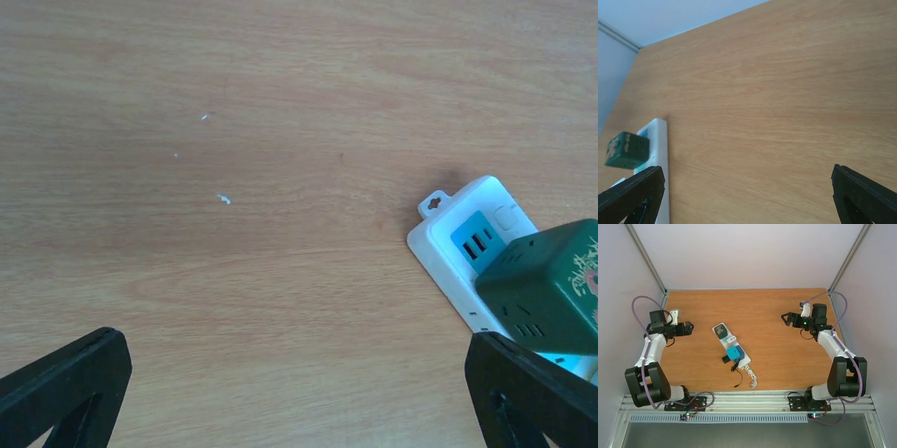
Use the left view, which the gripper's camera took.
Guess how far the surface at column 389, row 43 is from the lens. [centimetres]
31.1 cm

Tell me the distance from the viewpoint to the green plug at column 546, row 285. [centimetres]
18.2 cm

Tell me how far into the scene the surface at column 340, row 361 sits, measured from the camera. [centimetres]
23.0 cm

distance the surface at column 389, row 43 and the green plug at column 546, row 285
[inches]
9.1 in

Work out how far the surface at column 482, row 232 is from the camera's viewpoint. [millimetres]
245 mm

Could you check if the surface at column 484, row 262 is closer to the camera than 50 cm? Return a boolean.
true

